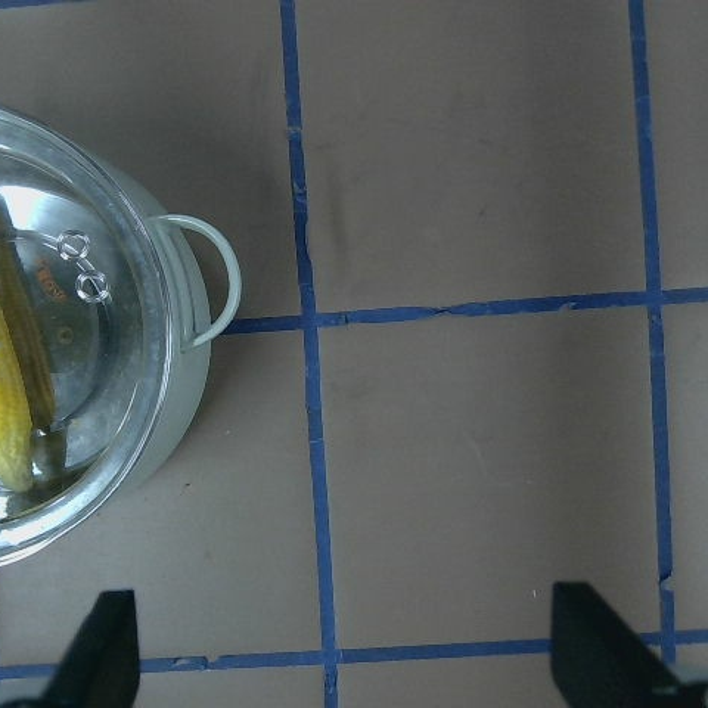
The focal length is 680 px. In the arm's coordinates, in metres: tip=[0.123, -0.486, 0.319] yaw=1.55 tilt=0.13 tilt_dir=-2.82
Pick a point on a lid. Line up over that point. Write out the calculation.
Lid: at (93, 369)
Going straight down, the gripper lands at: (328, 448)
Gap right in the image ≈ -0.150 m
Gap up in the image ≈ 0.059 m
Image right, in the arm's axes = (cos(yaw), sin(yaw)) = (cos(1.55), sin(1.55)) = (0.021, 1.000)
Image up, in the arm's axes = (-sin(yaw), cos(yaw)) = (-1.000, 0.021)
Move = gap right · image right + gap up · image up = -0.150 · (0.021, 1.000) + 0.059 · (-1.000, 0.021) = (-0.062, -0.149) m
Goal = tip + move = (0.123, -0.486) + (-0.062, -0.149) = (0.061, -0.635) m
Distance to move = √((-0.062)² + (-0.149)²) = 0.161 m
Lined up to begin with (within 0.02 m)? 0.161 ≥ 0.02, so no
